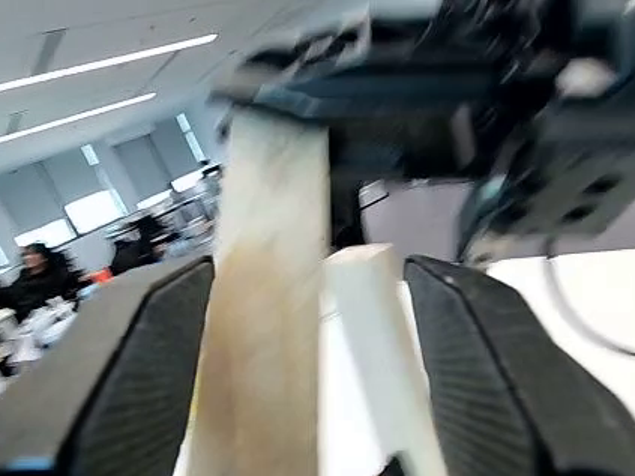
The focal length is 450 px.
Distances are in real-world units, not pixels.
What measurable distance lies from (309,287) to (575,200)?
7.9cm

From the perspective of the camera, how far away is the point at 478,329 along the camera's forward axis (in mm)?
65

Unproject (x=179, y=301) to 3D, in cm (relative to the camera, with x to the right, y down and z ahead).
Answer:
(-2.4, 1.1, 7.8)

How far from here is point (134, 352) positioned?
0.204ft

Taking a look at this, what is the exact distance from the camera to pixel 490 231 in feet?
0.425

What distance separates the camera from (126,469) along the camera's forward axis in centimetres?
6.1

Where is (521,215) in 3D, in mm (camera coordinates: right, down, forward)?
(57, -6, 128)

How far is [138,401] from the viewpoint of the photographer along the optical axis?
0.064 meters

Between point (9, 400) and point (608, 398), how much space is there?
0.073 meters

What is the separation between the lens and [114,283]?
0.249 feet

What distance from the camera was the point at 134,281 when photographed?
7.6 centimetres

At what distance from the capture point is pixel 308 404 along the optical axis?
0.104m

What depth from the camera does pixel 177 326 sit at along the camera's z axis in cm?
7.8

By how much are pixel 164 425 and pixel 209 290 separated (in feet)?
0.093

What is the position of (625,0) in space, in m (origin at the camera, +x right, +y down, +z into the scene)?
(0.089, -0.069, 0.134)
